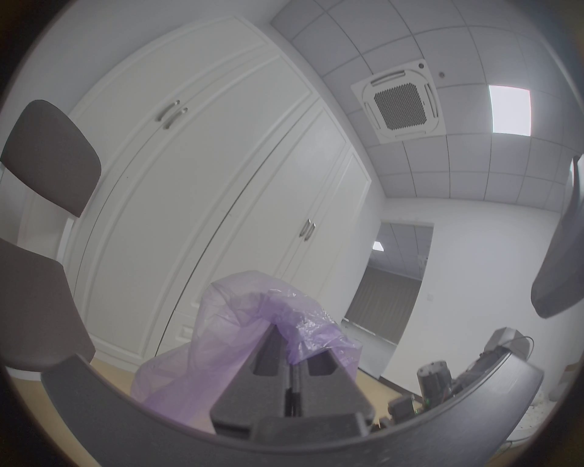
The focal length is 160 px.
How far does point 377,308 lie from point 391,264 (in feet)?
5.848

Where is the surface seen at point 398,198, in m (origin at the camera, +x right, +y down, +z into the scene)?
(2.022, -0.684, 2.603)

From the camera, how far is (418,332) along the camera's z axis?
147.0 cm

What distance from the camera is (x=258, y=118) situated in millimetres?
596

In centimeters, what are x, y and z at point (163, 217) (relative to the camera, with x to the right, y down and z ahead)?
(-44.0, -5.9, 44.9)

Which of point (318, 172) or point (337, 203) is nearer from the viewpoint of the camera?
point (318, 172)

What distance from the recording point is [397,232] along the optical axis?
3563 millimetres

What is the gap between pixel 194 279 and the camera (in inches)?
21.12

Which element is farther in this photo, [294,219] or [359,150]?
[359,150]

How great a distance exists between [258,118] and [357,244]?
2.179m

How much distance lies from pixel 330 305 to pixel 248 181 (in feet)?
6.832

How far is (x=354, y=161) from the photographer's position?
1.058 metres

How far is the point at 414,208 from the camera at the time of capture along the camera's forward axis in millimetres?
2277

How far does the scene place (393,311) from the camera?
16.242ft

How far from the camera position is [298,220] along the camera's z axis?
0.808m

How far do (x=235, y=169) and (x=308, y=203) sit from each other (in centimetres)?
41.3

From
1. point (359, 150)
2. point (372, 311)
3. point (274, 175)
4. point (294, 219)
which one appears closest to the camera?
point (274, 175)

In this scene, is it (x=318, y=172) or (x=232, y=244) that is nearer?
(x=232, y=244)

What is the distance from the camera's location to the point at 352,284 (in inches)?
94.80

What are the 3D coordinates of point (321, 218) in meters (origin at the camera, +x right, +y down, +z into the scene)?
(0.176, -0.095, 0.915)

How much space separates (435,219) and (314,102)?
249.1cm

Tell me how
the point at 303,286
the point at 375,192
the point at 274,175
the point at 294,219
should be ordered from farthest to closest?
the point at 375,192, the point at 303,286, the point at 294,219, the point at 274,175

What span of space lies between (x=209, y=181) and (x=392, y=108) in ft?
6.809
